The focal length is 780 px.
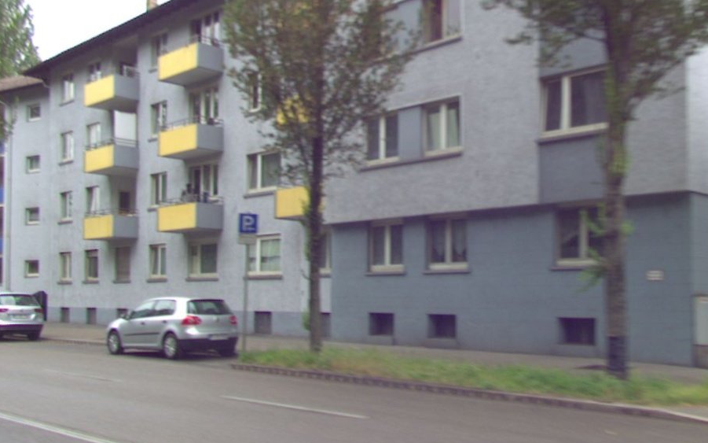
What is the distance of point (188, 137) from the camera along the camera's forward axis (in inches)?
1102

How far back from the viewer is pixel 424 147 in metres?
19.7

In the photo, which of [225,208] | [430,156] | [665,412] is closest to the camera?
[665,412]

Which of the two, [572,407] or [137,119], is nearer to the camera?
[572,407]

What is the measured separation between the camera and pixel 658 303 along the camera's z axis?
14846 mm

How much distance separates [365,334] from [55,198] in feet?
74.6

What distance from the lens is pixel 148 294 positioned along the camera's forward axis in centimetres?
3153

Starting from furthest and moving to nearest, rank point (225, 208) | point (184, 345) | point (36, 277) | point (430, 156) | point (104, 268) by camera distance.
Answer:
point (36, 277) > point (104, 268) > point (225, 208) > point (430, 156) > point (184, 345)

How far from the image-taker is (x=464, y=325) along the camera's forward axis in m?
18.4

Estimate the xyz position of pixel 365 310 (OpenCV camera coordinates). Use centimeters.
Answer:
(32, 232, 2095)

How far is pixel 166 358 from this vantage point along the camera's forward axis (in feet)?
62.4

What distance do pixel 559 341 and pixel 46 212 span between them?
32010mm

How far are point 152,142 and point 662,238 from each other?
22534mm

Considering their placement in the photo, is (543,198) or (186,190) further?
(186,190)

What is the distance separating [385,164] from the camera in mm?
20554

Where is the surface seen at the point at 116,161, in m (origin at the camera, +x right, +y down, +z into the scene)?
(-9.29, -2.25, 32.18)

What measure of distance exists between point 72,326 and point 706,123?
29.6 metres

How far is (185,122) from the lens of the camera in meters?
30.2

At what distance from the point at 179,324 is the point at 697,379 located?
459 inches

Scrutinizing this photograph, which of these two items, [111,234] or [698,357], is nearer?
[698,357]

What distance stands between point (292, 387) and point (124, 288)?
66.8ft

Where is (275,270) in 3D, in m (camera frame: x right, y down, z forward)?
(-2.53, 1.57, 25.94)

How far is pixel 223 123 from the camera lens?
2841 centimetres
